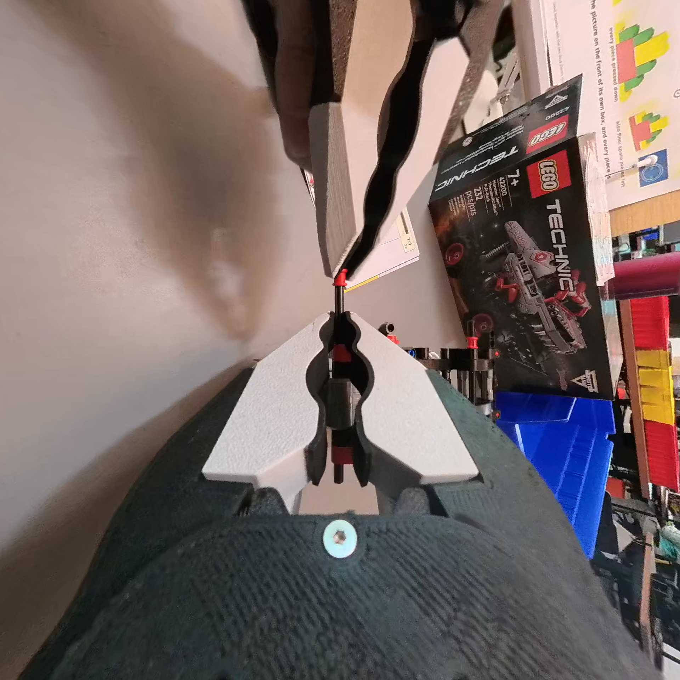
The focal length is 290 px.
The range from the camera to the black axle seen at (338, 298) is 140 millimeters.
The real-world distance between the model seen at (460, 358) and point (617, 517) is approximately 5791 millimeters.
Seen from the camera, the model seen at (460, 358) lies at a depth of 205 millimeters.
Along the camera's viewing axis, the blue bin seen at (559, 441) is 544 millimeters out.
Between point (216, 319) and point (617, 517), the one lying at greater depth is point (617, 517).
